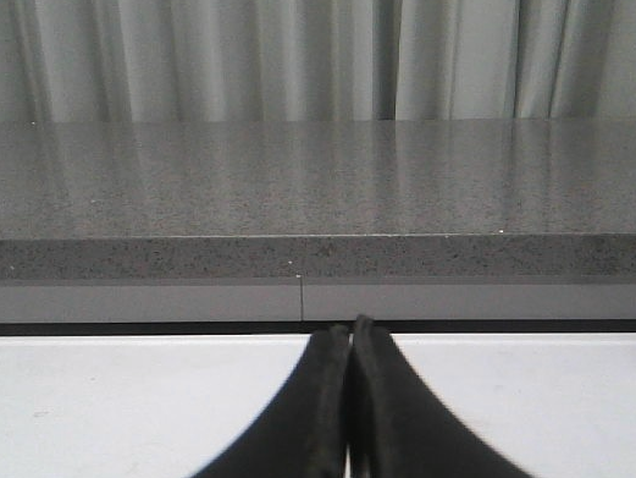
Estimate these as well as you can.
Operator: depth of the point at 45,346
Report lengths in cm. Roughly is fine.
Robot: 56
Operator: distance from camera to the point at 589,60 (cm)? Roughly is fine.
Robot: 104
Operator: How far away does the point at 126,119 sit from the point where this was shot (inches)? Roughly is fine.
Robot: 45
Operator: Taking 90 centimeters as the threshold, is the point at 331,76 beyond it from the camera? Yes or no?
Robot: yes
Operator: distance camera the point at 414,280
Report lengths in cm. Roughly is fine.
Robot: 54
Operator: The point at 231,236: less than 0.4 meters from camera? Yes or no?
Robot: no
